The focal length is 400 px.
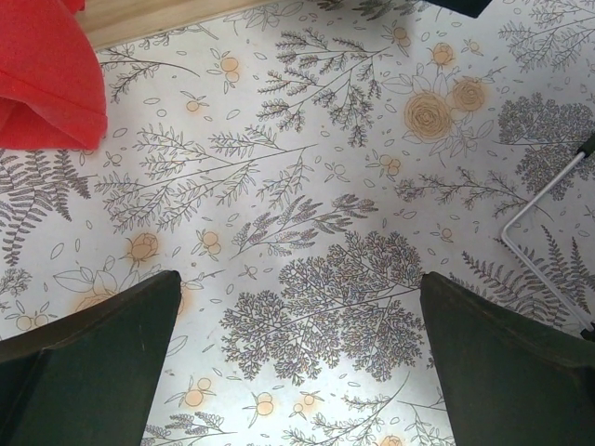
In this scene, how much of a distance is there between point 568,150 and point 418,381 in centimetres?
22.3

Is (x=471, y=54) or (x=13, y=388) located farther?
(x=471, y=54)

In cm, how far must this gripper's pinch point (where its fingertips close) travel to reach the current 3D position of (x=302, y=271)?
13.4

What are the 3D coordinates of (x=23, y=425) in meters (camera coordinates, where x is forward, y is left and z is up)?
(0.068, 0.047, -0.034)

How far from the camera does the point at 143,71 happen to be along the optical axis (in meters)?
0.290

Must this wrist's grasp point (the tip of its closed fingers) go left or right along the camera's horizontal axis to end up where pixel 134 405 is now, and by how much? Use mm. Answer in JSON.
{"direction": "left", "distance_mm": 46}

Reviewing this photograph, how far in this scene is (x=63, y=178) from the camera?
0.273 meters

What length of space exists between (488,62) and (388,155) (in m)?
0.121

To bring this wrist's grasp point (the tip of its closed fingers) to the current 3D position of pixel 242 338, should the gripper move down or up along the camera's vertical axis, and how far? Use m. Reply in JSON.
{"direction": "down", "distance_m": 0.058}

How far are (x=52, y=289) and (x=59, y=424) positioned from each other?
0.217 metres

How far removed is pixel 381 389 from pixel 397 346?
32 millimetres

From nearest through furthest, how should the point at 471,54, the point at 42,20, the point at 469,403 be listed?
the point at 469,403
the point at 42,20
the point at 471,54

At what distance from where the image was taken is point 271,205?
287mm

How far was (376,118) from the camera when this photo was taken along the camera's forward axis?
0.305 meters

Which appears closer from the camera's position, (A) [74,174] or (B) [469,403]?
(B) [469,403]

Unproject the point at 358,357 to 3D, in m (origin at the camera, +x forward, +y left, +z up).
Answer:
(0.279, -0.043, -0.094)

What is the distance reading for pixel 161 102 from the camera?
0.946 ft

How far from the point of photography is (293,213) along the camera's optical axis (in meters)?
0.288

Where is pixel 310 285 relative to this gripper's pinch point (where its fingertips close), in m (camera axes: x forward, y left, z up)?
(0.133, -0.008, -0.023)

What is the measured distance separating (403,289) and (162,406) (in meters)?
0.183

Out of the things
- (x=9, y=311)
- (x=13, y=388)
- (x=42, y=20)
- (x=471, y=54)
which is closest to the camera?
(x=13, y=388)

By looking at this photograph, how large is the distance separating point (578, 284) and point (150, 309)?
323 millimetres

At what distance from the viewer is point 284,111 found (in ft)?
0.977

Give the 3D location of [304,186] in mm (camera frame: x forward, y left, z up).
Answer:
(291, -5, 27)

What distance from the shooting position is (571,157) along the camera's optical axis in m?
0.320

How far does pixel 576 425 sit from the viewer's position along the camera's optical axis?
63 millimetres
